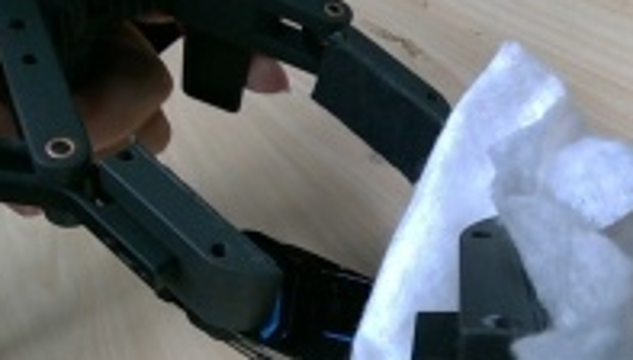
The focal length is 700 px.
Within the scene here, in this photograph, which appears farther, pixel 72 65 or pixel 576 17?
pixel 576 17

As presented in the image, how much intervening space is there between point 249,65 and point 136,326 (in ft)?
0.450

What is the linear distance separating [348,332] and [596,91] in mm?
140

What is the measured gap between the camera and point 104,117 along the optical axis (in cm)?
20.2

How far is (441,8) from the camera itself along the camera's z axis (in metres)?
0.323

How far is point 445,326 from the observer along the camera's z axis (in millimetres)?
86

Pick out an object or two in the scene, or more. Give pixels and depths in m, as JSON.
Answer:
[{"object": "white wipe", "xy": [560, 252], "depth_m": 0.079}]

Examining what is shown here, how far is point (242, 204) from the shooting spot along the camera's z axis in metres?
0.308

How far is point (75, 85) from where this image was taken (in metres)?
0.198

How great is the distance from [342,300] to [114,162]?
0.052 m

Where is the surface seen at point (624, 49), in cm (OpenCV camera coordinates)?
(11.0, -4.7, 23.7)

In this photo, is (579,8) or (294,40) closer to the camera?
(294,40)

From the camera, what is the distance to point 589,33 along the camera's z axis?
0.253 m

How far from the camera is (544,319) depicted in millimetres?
75

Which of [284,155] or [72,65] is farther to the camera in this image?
[284,155]

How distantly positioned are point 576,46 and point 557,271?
0.648 feet

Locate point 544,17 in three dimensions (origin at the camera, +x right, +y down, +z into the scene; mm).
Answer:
(92, -66, 275)

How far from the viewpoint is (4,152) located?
5.65 inches
